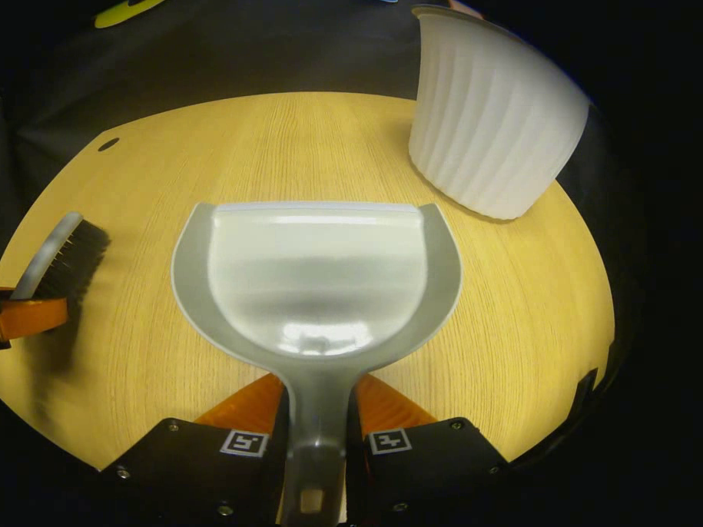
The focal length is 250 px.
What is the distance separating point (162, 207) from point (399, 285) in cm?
24.1

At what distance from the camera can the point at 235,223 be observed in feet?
0.561

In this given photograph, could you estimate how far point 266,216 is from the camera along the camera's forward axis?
175 millimetres

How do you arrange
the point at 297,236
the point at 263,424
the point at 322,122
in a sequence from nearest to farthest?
1. the point at 263,424
2. the point at 297,236
3. the point at 322,122

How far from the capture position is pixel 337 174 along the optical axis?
23.5 centimetres

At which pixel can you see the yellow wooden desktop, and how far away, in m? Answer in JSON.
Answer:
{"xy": [524, 290], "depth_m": 0.199}

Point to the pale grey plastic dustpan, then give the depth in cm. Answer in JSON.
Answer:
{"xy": [316, 283], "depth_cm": 16.5}

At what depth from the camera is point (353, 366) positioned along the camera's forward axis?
5.01 inches

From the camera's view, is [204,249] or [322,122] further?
[322,122]

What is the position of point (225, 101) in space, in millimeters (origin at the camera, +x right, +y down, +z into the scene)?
(-223, -350, 317)

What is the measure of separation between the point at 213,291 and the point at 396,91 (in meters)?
0.495

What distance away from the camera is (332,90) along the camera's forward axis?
352 millimetres

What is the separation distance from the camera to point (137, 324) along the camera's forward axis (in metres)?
0.137

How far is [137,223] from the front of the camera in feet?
0.580

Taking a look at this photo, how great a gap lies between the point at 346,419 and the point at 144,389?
0.160m

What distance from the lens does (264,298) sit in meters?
0.155

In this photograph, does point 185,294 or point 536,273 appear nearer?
point 185,294

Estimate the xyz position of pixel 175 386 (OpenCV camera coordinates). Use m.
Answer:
(-0.124, 0.103, 0.122)

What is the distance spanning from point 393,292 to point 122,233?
27.0 cm

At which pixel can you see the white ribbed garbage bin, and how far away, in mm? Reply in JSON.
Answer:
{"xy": [489, 121], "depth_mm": 141}
